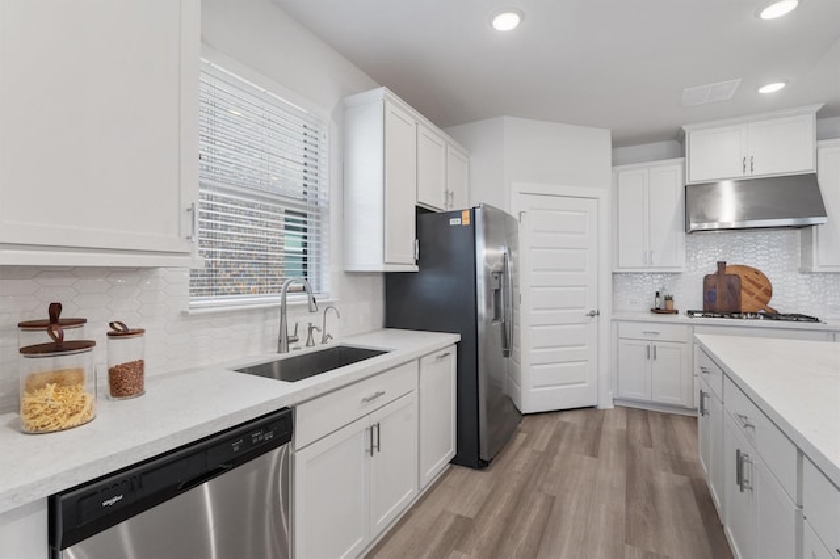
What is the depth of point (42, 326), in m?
1.14
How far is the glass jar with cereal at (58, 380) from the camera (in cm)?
105.5
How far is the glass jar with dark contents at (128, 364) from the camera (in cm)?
127.4
